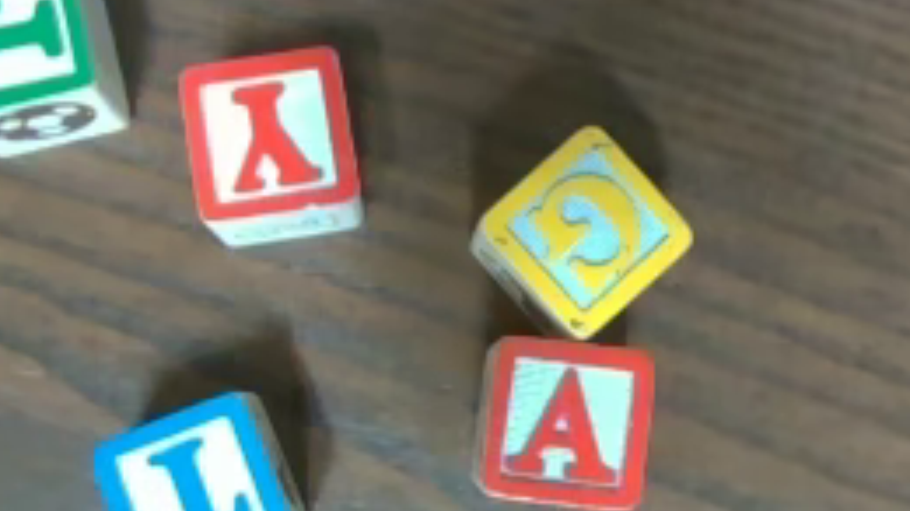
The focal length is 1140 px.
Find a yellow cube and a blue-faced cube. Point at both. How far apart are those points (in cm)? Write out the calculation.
Yellow cube: at (582, 236), depth ≈ 21.3 cm
Blue-faced cube: at (194, 477), depth ≈ 20.9 cm
Difference in the image plane ≈ 8.5 cm
Depth difference = 21.3 - 20.9 = 0.4 cm
Total distance = √(difference in the image plane² + depth difference²) = √(8.5² + 0.4²) = 8.5 cm
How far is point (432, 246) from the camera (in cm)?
24.3
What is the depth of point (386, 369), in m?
0.242
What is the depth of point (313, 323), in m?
0.242
